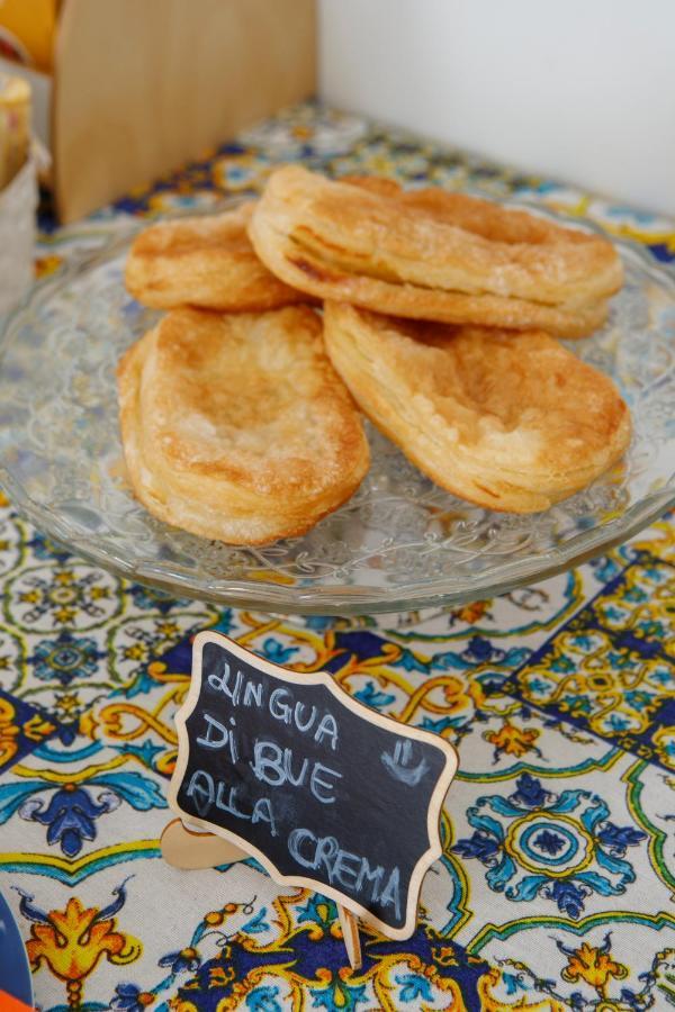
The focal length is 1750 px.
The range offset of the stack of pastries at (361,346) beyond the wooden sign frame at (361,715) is 12 centimetres.
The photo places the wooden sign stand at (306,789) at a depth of 51 centimetres.
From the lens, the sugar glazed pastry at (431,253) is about 63 centimetres away.
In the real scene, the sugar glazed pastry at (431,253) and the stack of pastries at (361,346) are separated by 4 centimetres, point to point.
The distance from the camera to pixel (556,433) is 59 centimetres.
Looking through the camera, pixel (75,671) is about 61 centimetres away.
